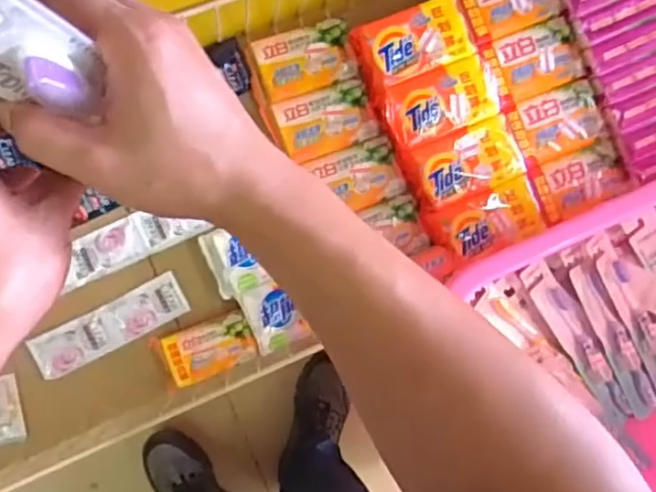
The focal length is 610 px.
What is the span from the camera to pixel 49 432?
64.3 centimetres

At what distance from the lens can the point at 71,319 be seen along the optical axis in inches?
24.90

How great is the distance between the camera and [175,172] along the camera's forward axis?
10.21 inches

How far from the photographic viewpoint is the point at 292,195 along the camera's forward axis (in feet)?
0.896

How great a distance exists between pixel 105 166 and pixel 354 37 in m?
0.439

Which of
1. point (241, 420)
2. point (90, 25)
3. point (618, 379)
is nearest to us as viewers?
point (90, 25)

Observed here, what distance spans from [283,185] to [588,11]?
53.8 centimetres

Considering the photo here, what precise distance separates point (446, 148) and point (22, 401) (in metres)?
0.507

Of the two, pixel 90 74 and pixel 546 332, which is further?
pixel 546 332

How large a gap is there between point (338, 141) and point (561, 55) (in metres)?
0.265

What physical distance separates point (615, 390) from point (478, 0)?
20.12 inches

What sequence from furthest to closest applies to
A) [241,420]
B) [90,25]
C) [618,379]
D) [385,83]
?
[241,420] → [618,379] → [385,83] → [90,25]

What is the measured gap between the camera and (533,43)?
2.144ft

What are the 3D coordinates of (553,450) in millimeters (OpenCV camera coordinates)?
(92, 83, 244)

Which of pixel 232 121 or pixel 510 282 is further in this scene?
pixel 510 282

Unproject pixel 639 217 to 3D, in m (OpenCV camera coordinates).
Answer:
(0.425, -0.039, 0.817)

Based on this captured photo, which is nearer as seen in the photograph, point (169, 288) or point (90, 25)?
point (90, 25)

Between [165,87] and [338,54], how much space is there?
1.408 feet

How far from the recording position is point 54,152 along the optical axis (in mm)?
255

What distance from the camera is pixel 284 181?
0.904ft

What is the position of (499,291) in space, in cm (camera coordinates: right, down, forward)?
(22.0, 5.8, 77.7)

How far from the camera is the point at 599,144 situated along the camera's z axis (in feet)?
2.194

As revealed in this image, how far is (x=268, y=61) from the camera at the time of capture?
63.9cm
